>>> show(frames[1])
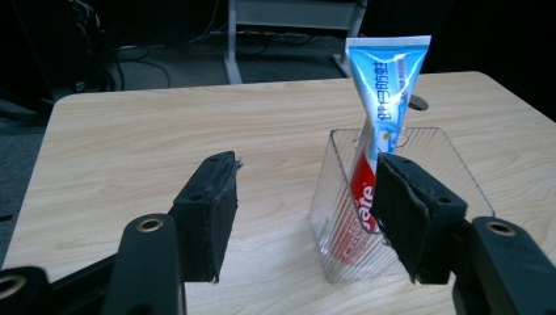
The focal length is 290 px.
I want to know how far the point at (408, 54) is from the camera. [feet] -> approx. 0.6 feet
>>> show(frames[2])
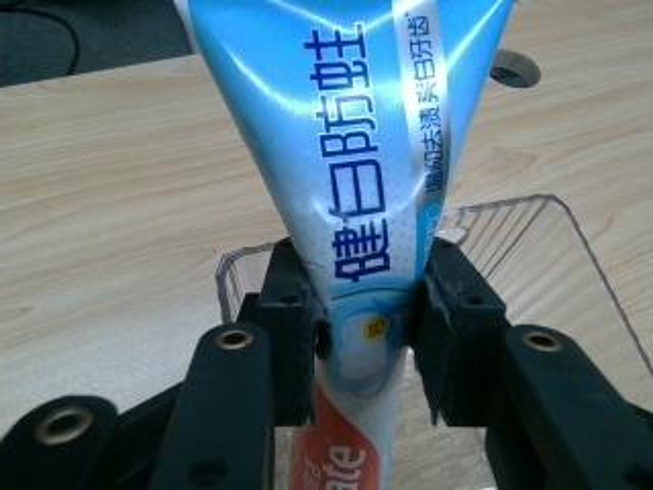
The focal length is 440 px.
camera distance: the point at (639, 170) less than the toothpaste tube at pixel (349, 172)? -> nope
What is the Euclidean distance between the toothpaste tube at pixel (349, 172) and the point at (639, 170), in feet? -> approx. 1.1 feet
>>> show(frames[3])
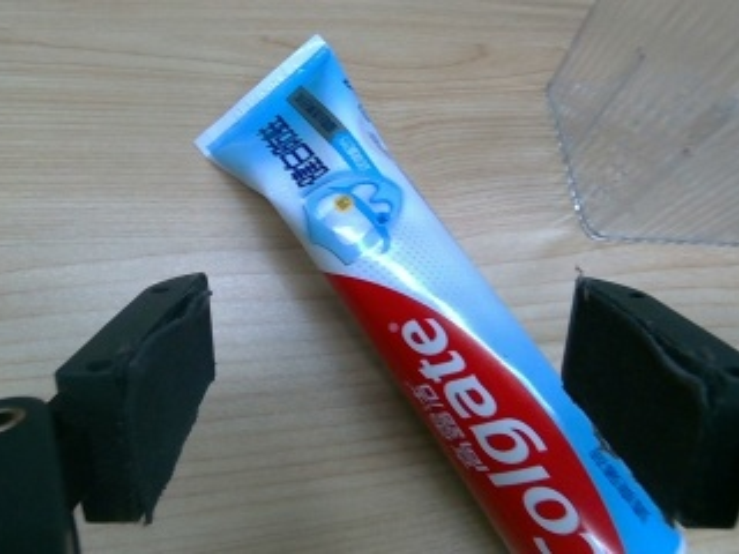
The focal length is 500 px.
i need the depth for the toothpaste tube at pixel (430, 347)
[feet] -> approx. 0.4 feet
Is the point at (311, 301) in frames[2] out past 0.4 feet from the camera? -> nope
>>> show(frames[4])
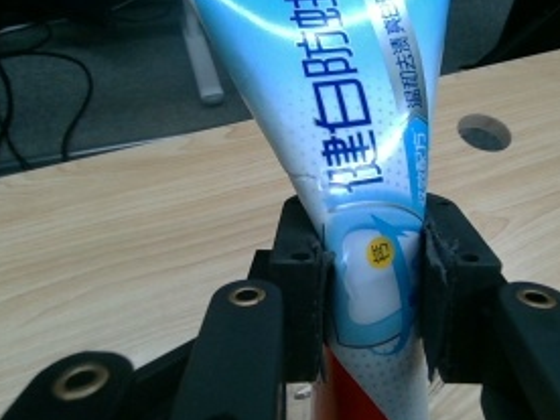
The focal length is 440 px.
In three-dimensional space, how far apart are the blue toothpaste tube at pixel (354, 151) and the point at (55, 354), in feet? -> approx. 0.8 feet
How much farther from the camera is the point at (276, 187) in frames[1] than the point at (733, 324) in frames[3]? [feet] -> 0.5 feet
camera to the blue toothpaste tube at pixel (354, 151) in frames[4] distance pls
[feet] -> approx. 0.3 feet
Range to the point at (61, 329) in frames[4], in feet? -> approx. 0.9 feet
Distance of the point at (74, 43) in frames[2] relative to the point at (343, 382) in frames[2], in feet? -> approx. 5.1 feet
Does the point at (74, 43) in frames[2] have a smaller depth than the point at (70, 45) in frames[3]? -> nope
